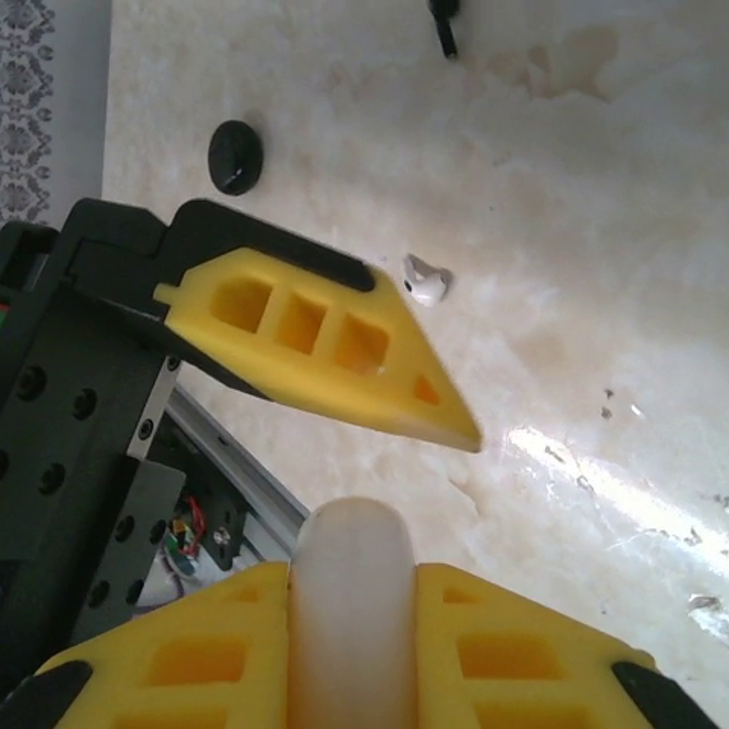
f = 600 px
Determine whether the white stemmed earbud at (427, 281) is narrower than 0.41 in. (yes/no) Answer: No
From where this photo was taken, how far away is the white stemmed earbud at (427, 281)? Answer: About 0.29 m
